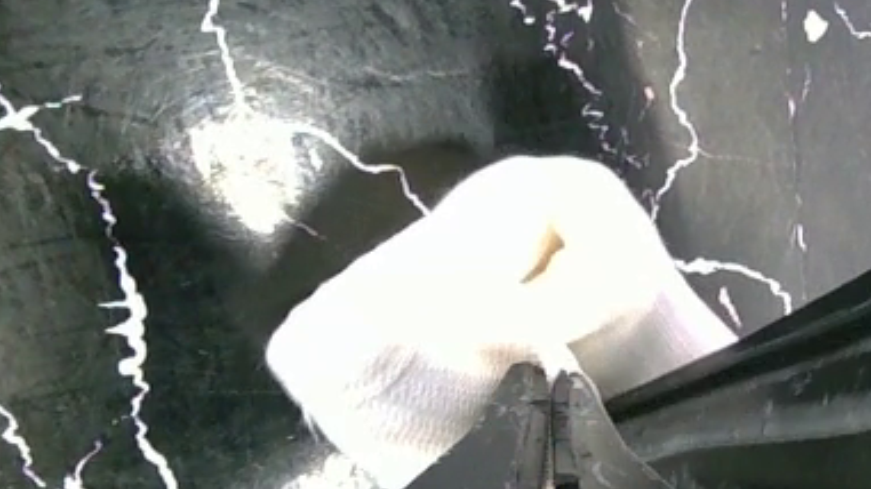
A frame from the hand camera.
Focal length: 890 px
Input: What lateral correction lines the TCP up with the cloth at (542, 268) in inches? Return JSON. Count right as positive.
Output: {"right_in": -0.1}
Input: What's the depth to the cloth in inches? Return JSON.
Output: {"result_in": 6.0}
